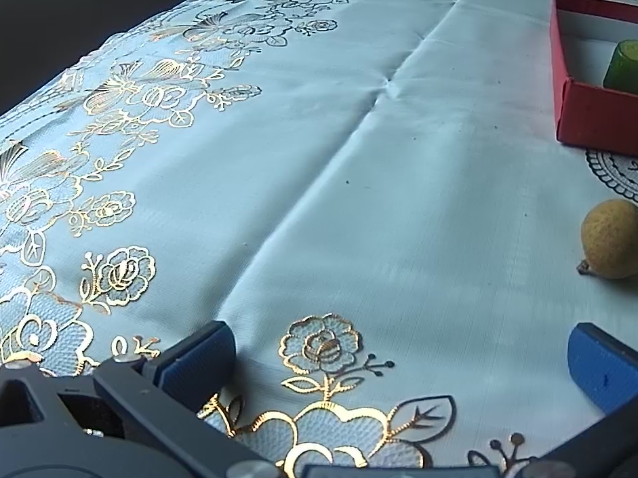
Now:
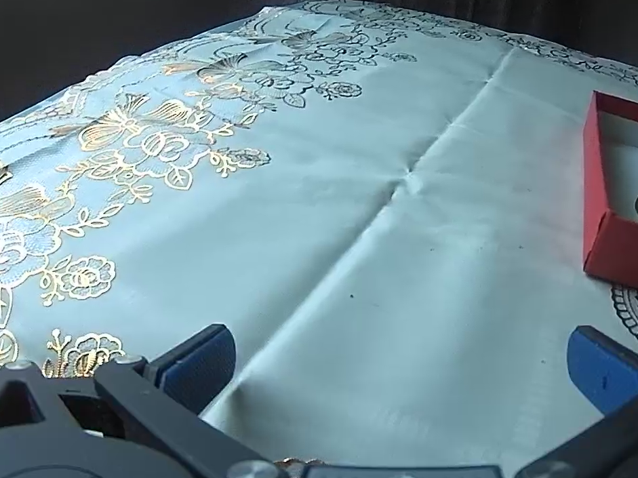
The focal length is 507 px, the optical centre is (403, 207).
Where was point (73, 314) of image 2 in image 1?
[102, 238]
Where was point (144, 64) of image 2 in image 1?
[132, 37]
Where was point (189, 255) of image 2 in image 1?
[199, 174]
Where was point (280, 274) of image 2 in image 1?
[281, 175]
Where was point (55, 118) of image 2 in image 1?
[58, 97]
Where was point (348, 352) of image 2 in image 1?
[347, 224]
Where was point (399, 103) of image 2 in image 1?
[373, 29]
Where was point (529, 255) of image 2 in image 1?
[505, 133]
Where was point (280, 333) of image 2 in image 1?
[286, 219]
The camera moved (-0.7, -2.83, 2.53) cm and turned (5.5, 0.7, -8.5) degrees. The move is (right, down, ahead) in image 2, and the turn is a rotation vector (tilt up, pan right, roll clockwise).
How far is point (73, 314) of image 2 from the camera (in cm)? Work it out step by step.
Same point in image 1: (102, 238)
Lens distortion: too large to triangulate
Depth by eye ≈ 15.8 cm
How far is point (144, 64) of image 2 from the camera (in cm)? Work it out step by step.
Same point in image 1: (132, 37)
Lens distortion: too large to triangulate
Depth by eye ≈ 37.7 cm
